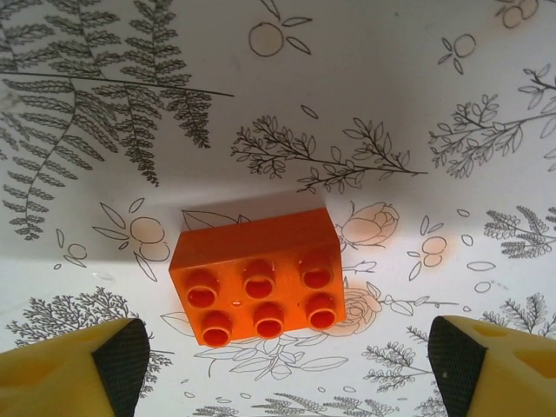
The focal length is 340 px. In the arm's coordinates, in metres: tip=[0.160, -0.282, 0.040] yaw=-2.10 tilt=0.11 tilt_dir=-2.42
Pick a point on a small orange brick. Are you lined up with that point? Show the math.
Small orange brick: at (261, 278)
Going straight down, the gripper lands at: (284, 312)
Gap right in the picture ≈ -0.005 m
Gap up in the picture ≈ 0.015 m
Picture right, in the arm's axes = (cos(yaw), sin(yaw)) = (cos(-2.10), sin(-2.10)) = (-0.505, -0.863)
Picture up, in the arm's axes = (-sin(yaw), cos(yaw)) = (0.863, -0.505)
Move = gap right × picture right + gap up × picture up = -0.005 × (-0.505, -0.863) + 0.015 × (0.863, -0.505) = (0.015, -0.003) m
Goal = tip + move = (0.160, -0.282) + (0.015, -0.003) = (0.175, -0.285) m
Distance to move = √(0.015² + (-0.003)²) = 0.015 m
Lined up (within 0.02 m)? 0.015 < 0.02, so yes
